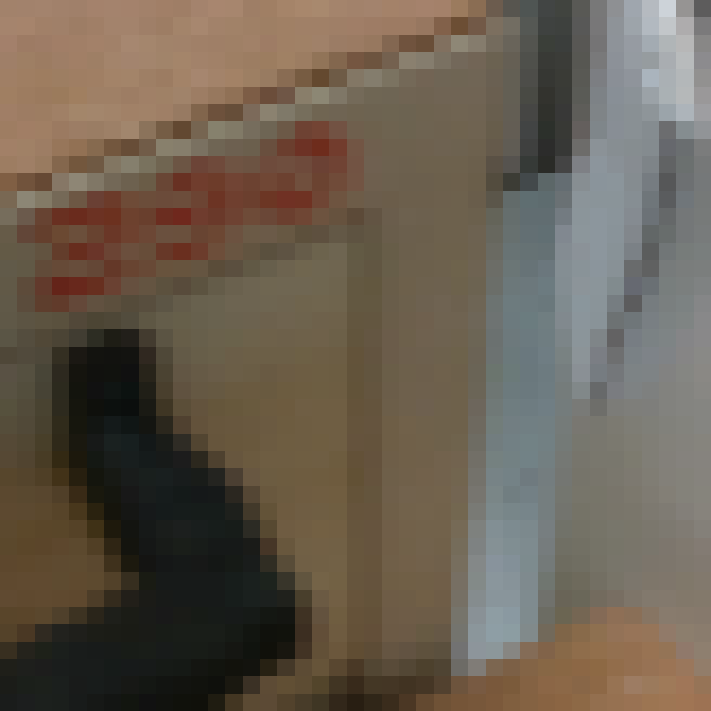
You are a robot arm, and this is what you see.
<question>Give me the range from the camera to the spot at pixel (199, 95).</question>
<answer>The distance from the camera to the spot at pixel (199, 95) is 38.6 cm.</answer>
<question>Depth of the spot at pixel (667, 494) from the viewer?</question>
<answer>The spot at pixel (667, 494) has a depth from the camera of 54.0 cm.</answer>
<question>90 cm — is the spot at pixel (78, 112) closer than that to the camera?</question>
<answer>yes</answer>
<question>What depth would a depth sensor at the camera report for the spot at pixel (78, 528)?</question>
<answer>The depth of the spot at pixel (78, 528) is 43.2 cm.</answer>
<question>Work out how far the spot at pixel (199, 26) is from the camera's viewpoint.</question>
<answer>The z-distance from the camera to the spot at pixel (199, 26) is 40.6 cm.</answer>
<question>Camera-to-spot at pixel (390, 95) range?</question>
<answer>The estimated depth of the spot at pixel (390, 95) from the camera is 40.2 cm.</answer>
